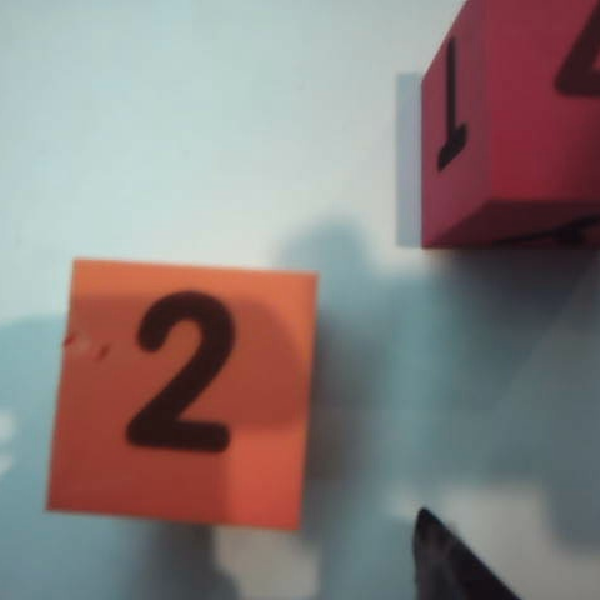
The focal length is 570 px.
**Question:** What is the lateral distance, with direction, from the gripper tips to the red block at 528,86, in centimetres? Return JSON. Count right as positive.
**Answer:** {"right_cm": 6.7}

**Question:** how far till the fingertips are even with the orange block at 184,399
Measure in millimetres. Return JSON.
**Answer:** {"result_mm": 24}

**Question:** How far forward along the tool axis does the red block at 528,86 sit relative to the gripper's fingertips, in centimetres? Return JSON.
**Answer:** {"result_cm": 5.9}

